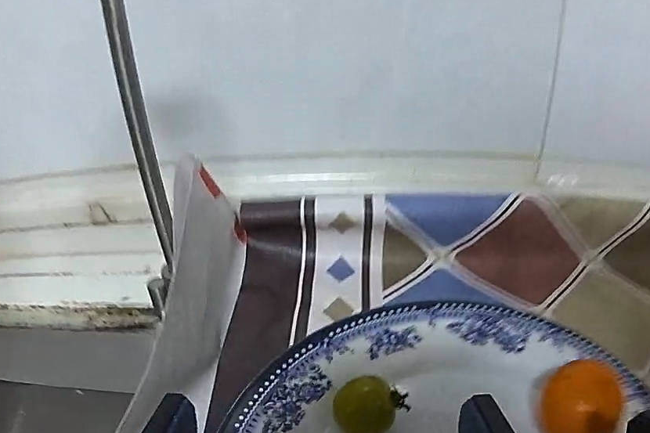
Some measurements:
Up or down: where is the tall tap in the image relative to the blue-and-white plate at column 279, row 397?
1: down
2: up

2: up

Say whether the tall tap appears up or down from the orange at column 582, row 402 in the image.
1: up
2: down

1: up

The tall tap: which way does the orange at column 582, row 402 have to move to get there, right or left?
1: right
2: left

2: left

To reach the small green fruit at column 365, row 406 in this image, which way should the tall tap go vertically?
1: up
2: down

2: down

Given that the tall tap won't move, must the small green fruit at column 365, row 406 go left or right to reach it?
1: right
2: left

2: left

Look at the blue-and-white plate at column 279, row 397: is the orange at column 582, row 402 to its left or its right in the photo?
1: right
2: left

1: right

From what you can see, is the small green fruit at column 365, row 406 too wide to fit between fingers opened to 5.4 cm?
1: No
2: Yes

1: No

